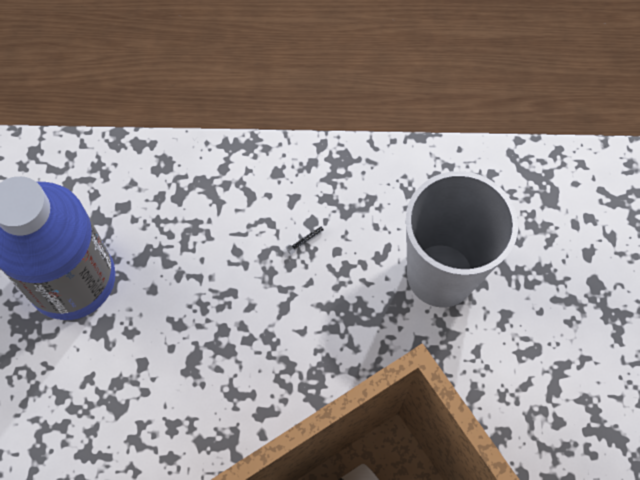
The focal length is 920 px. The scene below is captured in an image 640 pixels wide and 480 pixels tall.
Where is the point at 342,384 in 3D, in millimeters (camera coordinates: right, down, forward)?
(14, 93, 588)

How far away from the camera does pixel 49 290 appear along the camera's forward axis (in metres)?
0.55

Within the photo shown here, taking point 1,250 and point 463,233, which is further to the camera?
point 463,233

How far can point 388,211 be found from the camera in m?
0.63

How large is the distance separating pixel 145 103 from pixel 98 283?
1.11 m

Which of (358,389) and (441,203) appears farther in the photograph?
(441,203)

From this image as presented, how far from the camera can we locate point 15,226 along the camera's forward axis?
49.5 centimetres

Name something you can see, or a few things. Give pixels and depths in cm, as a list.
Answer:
- bottle (52, 249): 51.9 cm
- cup (456, 236): 60.6 cm

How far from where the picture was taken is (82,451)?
57.0 cm

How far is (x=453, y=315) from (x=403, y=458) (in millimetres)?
100

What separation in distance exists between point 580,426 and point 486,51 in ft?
4.00

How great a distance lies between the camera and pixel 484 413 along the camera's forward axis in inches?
22.90

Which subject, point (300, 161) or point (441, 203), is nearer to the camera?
point (441, 203)

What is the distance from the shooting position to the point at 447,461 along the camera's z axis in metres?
0.53

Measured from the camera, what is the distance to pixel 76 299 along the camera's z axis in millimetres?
573

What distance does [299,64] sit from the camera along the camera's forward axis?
168.3 centimetres

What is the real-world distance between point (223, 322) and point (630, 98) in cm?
127.0

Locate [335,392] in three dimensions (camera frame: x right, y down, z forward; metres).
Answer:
(0.010, 0.097, 0.586)
